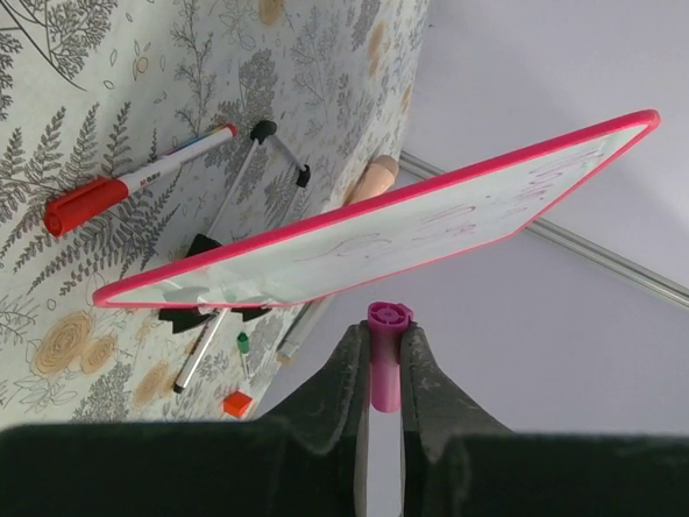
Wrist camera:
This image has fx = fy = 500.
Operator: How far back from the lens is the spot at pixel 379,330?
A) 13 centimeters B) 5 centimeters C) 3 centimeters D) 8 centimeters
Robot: A
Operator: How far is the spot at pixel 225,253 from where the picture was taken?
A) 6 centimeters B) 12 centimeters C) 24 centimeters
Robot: C
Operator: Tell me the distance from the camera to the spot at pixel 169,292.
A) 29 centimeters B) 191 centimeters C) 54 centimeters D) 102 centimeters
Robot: A
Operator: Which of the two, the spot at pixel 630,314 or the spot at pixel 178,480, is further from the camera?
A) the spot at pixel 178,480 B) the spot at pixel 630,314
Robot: B
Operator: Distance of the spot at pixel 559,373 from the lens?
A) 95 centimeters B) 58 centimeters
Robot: A
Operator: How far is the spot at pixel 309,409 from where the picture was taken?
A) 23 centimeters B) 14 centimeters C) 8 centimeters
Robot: C
